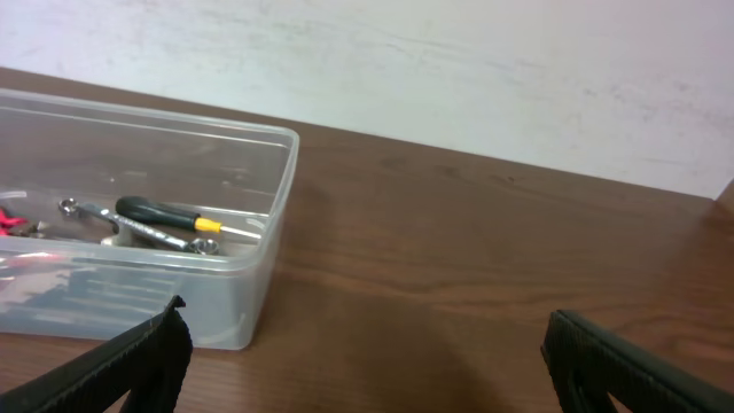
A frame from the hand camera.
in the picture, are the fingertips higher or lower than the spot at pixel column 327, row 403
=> higher
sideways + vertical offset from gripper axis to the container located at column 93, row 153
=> left by 272 mm and down by 34 mm
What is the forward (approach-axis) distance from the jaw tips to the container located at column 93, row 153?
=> 282 mm
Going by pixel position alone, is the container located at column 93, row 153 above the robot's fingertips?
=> yes
